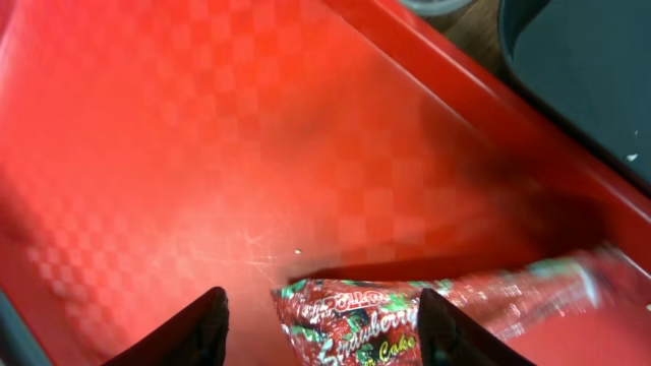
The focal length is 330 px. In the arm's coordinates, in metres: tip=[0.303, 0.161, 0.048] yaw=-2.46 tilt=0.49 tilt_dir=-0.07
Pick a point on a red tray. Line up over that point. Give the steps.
Red tray: at (238, 133)
Spot straight below the gripper: (368, 248)
Offset right in the picture: about -0.069 m
Offset up in the picture: about 0.052 m
Picture right, in the arm's axes = (cos(yaw), sin(yaw)) = (cos(-2.46), sin(-2.46)) = (-0.777, -0.630)
Picture up, in the arm's axes = (-sin(yaw), cos(yaw)) = (0.630, -0.777)
Move = offset right * picture right + offset up * picture up = -0.069 * (-0.777, -0.630) + 0.052 * (0.630, -0.777) = (0.086, 0.003) m
New position = tip + move = (0.303, 0.161) + (0.086, 0.003) = (0.389, 0.164) m
Distance to move = sqrt(0.086^2 + 0.003^2) = 0.086 m
Lined up before moving (within 0.02 m)? 0.086 >= 0.02, so no
